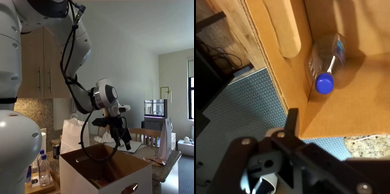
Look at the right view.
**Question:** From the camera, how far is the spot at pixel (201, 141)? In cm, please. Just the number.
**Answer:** 227.5

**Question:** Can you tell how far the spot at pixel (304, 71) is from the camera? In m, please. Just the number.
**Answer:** 0.361

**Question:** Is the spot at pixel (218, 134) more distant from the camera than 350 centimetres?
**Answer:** nope

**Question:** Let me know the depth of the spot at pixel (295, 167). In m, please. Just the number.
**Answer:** 0.095

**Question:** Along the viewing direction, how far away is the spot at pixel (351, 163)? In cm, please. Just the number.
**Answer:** 9.3

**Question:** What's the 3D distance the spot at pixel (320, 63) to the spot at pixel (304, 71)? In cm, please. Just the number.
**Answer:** 3.3

